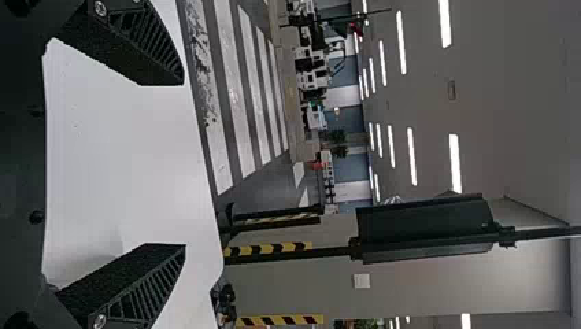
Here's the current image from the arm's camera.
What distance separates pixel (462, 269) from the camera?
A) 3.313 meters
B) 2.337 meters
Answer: B) 2.337 meters
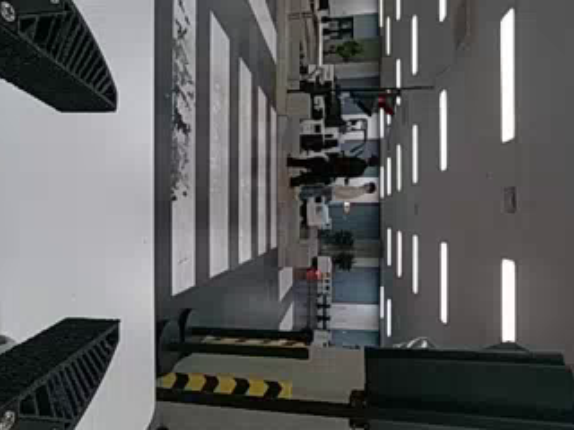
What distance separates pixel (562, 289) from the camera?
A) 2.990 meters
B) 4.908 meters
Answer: A) 2.990 meters
